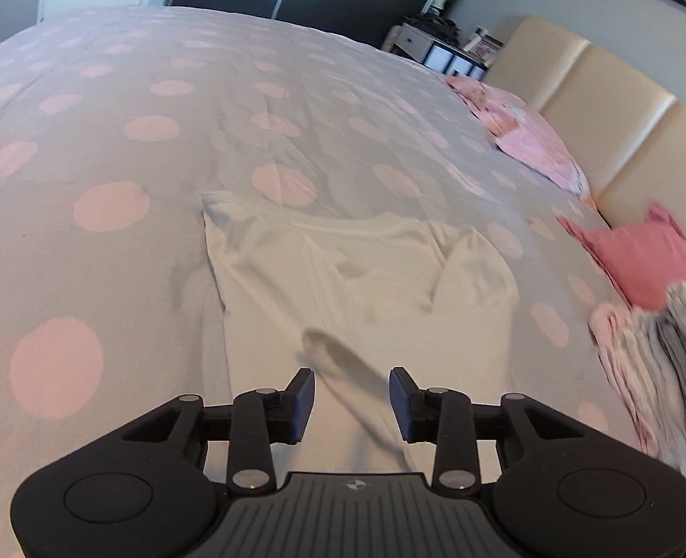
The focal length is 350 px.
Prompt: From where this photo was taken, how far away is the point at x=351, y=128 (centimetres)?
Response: 53.3

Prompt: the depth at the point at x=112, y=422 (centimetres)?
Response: 15.8

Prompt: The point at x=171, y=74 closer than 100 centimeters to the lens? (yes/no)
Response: Yes.

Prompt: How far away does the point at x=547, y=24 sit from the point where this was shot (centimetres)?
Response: 105.5

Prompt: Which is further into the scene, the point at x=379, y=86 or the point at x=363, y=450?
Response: point at x=379, y=86

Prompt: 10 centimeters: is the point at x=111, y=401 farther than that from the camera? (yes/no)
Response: Yes.

